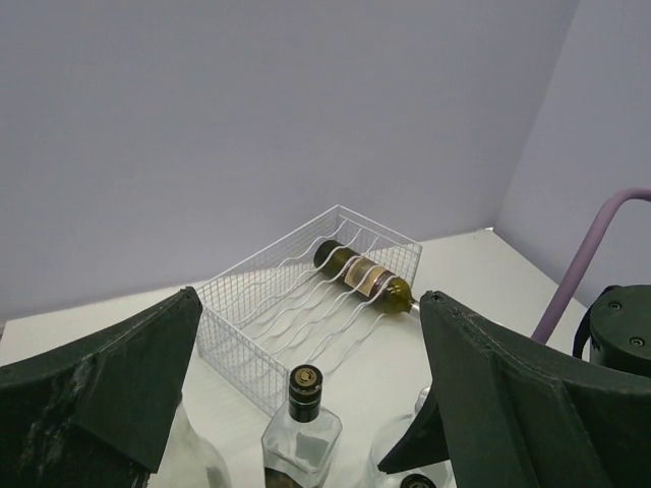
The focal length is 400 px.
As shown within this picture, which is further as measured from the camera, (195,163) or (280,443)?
(195,163)

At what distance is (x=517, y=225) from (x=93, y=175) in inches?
37.70

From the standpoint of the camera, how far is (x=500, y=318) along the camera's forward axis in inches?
31.84

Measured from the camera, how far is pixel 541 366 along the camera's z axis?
0.077 m

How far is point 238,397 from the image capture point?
0.624m

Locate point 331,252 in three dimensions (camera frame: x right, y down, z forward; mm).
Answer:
(6, 7, 763)

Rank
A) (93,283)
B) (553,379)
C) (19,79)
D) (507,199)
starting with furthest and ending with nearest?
(507,199) → (93,283) → (19,79) → (553,379)

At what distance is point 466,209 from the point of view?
1020mm

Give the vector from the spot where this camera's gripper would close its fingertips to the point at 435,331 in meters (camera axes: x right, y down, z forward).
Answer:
(0.042, 0.008, -0.019)

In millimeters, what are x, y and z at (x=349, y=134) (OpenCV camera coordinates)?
(41, -219, 764)

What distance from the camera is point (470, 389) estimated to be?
10.1 centimetres

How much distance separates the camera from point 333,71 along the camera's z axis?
681 mm

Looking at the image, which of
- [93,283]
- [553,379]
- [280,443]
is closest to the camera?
[553,379]

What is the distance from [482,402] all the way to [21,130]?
27.38 inches

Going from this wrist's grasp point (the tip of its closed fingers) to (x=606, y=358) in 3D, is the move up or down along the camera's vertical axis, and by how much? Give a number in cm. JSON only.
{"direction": "down", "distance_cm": 3.9}

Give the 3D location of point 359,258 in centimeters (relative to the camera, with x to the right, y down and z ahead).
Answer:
(6.3, 2.0, 80.1)

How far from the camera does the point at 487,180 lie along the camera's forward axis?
985 millimetres

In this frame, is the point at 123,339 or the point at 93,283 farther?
the point at 93,283

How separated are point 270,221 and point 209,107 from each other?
25.5 centimetres

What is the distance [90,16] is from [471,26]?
624 mm

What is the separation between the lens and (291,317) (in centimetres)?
76.2

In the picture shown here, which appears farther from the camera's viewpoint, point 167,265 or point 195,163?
point 167,265

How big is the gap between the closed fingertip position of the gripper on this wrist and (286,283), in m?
0.695

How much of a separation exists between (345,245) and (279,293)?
6.92 inches

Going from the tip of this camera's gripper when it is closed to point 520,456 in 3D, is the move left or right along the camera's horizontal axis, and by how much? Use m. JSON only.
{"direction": "right", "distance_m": 0.043}

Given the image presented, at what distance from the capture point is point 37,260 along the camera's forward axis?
0.676m

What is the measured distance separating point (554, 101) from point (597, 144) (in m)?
0.142
